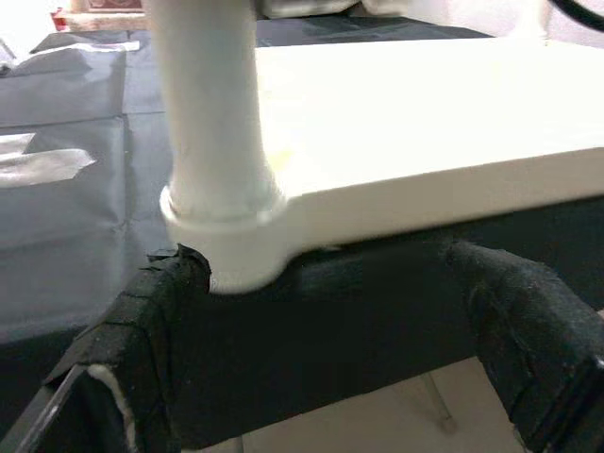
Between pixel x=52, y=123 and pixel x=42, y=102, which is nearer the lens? Of pixel x=42, y=102 and pixel x=52, y=123, nearest the camera position is pixel x=52, y=123.
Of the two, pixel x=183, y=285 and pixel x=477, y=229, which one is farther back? Measured from the camera, the farther of pixel x=183, y=285 and pixel x=477, y=229 is pixel x=477, y=229.
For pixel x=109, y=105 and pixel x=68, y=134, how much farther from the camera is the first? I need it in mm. How much farther pixel x=109, y=105 is than pixel x=68, y=134 from the camera: 63 millimetres.
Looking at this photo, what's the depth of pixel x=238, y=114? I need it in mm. Looking through the camera, pixel x=238, y=114 is about 128 millimetres away.
